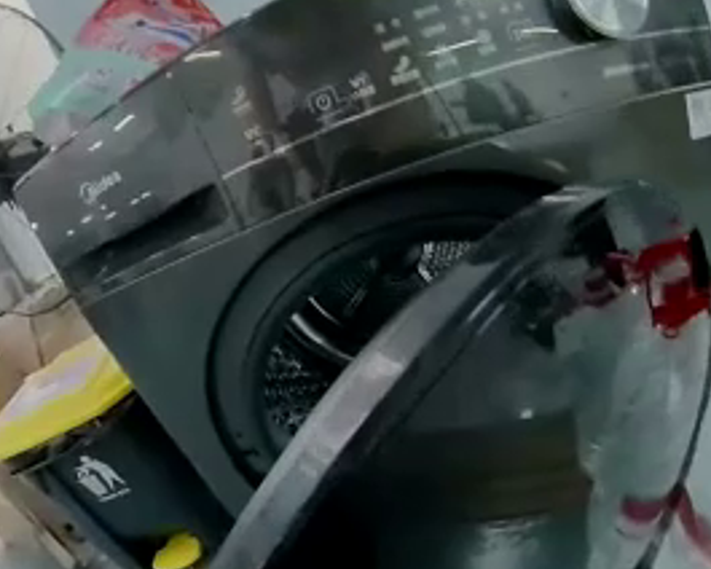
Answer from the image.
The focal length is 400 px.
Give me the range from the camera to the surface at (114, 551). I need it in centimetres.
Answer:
67.0 cm
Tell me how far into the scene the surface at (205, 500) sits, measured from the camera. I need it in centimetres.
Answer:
73.2 cm
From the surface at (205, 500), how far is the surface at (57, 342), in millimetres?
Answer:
780 mm
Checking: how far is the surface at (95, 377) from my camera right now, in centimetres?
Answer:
59.5 cm
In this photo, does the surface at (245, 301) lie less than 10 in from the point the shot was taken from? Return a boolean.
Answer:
false
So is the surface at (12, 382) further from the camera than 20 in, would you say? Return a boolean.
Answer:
true
